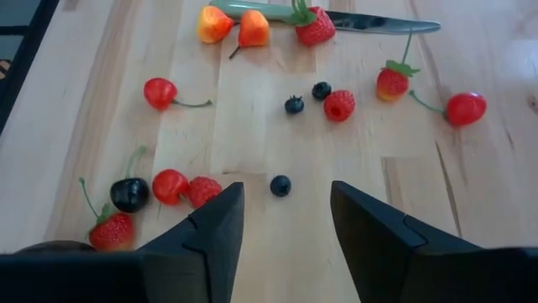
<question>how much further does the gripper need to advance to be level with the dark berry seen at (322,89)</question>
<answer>0.131m</answer>
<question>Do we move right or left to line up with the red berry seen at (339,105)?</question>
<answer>Right</answer>
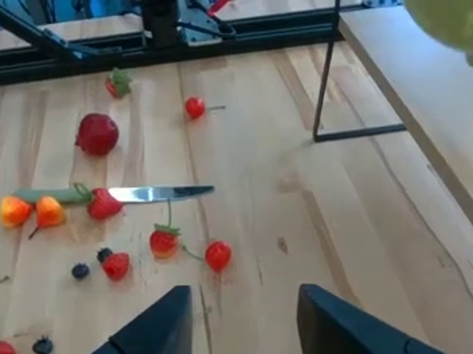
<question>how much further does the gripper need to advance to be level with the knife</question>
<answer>0.355m</answer>
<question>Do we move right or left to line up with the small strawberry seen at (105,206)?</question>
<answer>Left</answer>
